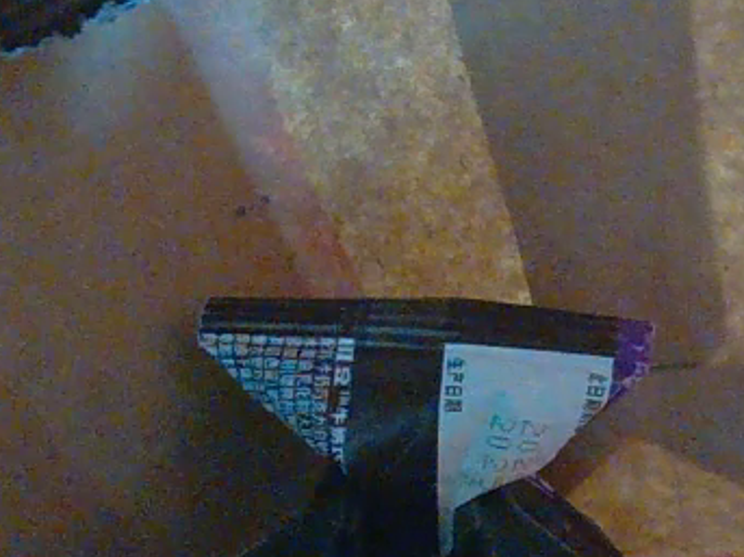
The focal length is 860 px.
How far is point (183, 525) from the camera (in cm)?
12.7
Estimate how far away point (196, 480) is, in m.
0.130
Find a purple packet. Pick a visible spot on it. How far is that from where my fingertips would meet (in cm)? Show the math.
Where the fingertips would meet: pixel (409, 461), depth ≈ 15.0 cm
Purple packet: pixel (424, 391), depth ≈ 11.2 cm
Ahead = object depth - fingertip depth = 11.2 - 15.0 = -3.8 cm
Right of the fingertips ≈ 0.2 cm
Down from the fingertips ≈ -1.3 cm
Distance = √(ahead² + right² + down²) = √((-3.8)² + 0.2² + (-1.3)²) = 4.0 cm
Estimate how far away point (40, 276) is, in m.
0.104
